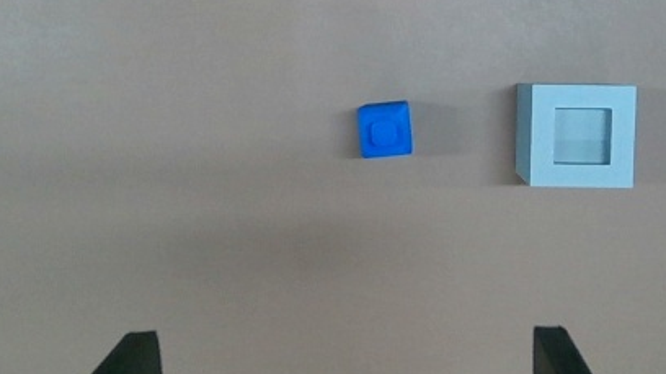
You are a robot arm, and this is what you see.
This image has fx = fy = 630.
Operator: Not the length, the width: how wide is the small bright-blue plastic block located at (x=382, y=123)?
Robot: Approximately 45 mm
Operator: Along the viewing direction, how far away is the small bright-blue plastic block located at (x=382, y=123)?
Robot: Approximately 562 mm
